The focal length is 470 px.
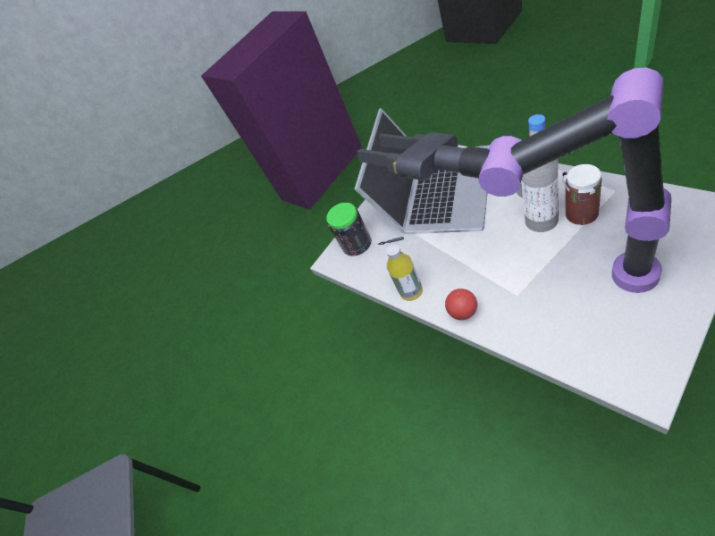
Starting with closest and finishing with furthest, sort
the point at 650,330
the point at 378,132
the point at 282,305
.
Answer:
the point at 650,330 → the point at 378,132 → the point at 282,305

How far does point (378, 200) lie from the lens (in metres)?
1.201

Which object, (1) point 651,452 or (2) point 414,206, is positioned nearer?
(2) point 414,206

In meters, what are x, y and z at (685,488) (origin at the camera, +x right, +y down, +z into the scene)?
(1.026, 0.690, 1.464)

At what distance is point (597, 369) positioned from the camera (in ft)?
2.938

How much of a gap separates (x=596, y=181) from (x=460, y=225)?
327mm

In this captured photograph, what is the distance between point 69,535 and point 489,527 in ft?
4.609

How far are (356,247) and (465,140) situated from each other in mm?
1780

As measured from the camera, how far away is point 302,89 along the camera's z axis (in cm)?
250.2

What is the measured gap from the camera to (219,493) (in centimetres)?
196.4

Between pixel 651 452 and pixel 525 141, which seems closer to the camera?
pixel 525 141

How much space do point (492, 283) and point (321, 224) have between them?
1.756 m

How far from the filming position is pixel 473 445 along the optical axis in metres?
1.745

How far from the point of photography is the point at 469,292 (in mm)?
1023

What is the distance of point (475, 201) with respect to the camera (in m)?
1.230

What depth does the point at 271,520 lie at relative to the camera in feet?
5.998

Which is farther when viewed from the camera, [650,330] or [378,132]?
[378,132]

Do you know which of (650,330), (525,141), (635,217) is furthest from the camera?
(650,330)

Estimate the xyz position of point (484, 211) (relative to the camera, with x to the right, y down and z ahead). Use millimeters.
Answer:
(327, -146, 1201)

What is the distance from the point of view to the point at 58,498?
1660 millimetres

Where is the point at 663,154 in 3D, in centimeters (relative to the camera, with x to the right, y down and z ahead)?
(145.8, -53.8, 222.7)

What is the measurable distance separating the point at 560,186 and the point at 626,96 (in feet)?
1.814

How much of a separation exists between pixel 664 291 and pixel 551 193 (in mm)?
297
